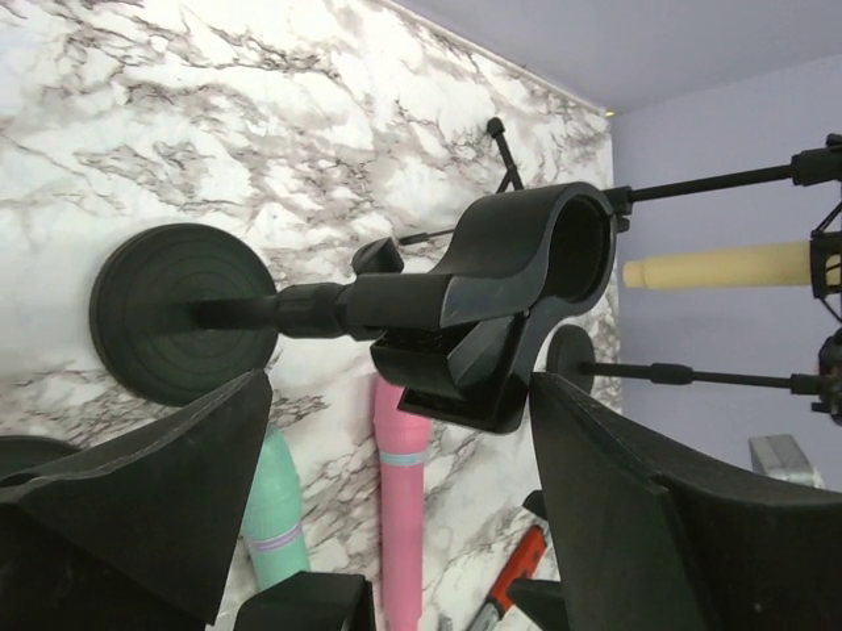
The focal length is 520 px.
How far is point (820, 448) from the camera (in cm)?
67.4
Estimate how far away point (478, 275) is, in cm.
14.3
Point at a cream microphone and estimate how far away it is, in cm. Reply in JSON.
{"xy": [782, 263], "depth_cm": 38.5}
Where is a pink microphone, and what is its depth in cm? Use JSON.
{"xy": [401, 433], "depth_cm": 39.2}
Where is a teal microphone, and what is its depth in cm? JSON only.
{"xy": [272, 533], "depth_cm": 31.0}
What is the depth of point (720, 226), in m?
0.730
